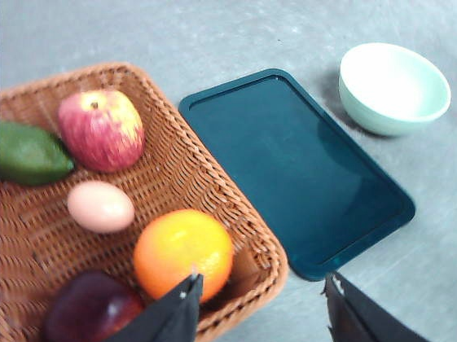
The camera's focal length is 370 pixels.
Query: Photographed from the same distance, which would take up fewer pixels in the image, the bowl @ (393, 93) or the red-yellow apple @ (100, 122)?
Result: the red-yellow apple
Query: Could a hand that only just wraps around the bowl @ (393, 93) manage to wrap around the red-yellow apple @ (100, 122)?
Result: yes
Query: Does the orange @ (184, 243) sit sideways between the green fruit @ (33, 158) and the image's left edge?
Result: no
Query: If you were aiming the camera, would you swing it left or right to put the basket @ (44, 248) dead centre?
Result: left
